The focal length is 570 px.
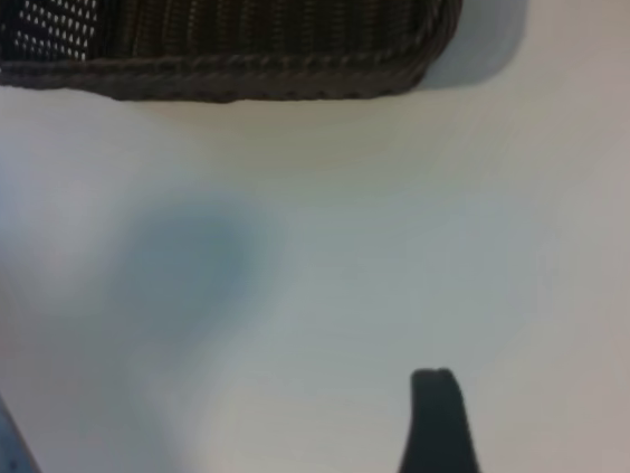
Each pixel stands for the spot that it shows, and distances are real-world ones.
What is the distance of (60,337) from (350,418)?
0.202 metres

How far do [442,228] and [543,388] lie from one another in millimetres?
102

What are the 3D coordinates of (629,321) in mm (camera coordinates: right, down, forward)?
(166, 45, 305)

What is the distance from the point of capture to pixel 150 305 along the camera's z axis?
37.9cm

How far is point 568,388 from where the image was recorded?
0.996ft

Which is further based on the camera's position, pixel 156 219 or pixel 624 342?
pixel 156 219

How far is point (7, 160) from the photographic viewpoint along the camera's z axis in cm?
44.3

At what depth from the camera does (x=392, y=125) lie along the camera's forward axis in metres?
0.371

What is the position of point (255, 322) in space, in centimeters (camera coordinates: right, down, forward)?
(-3.7, 5.3, 35.8)

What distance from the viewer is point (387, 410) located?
0.324m

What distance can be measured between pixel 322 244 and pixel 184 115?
0.145 meters

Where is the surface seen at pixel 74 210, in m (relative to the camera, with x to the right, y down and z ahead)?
(-0.172, -0.019, 0.415)

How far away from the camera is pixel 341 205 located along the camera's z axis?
36.5cm

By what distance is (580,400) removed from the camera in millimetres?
301

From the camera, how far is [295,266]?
361 millimetres

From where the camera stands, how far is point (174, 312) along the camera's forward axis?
14.69 inches

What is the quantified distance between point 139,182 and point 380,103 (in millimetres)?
178

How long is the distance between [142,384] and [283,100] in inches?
8.12

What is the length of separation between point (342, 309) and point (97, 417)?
0.168 meters
